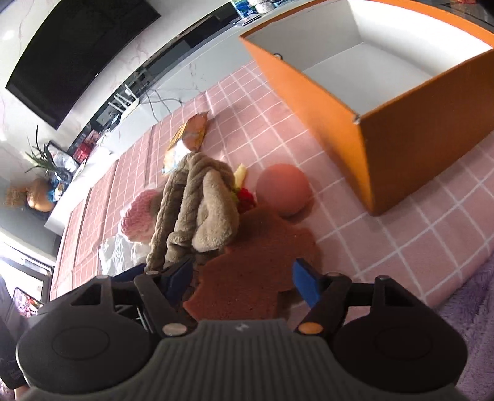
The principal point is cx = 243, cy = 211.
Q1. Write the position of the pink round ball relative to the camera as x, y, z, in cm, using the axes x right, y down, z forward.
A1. 3.9, -1.9, 22.4

